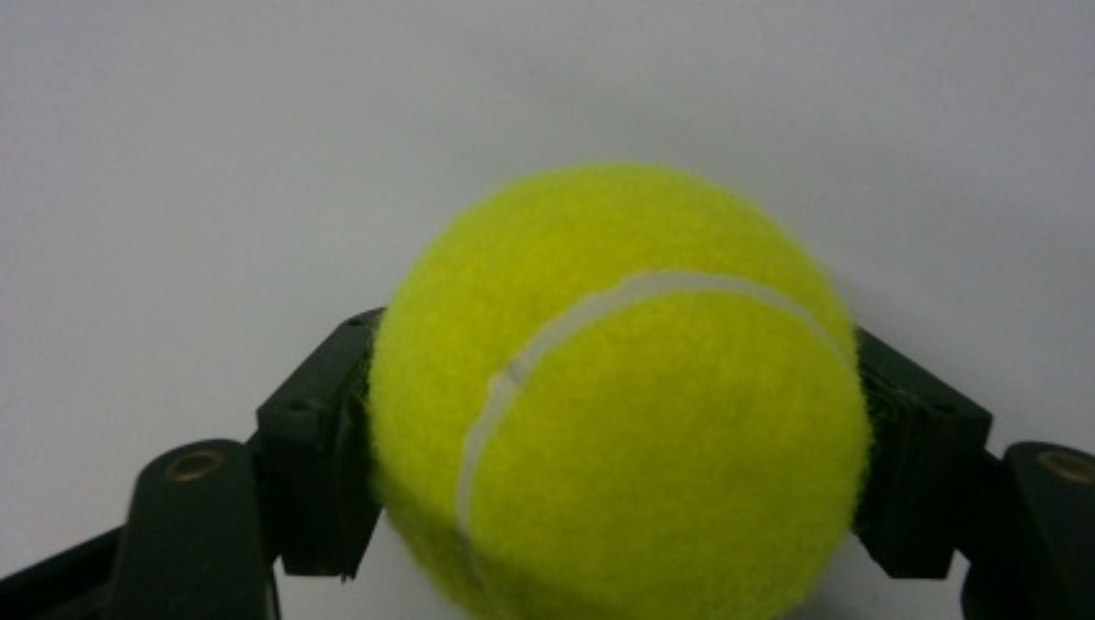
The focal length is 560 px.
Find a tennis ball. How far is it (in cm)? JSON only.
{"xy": [621, 432], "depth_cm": 5.7}
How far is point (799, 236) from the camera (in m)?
0.121
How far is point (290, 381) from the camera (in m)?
0.074
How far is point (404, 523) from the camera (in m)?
0.069
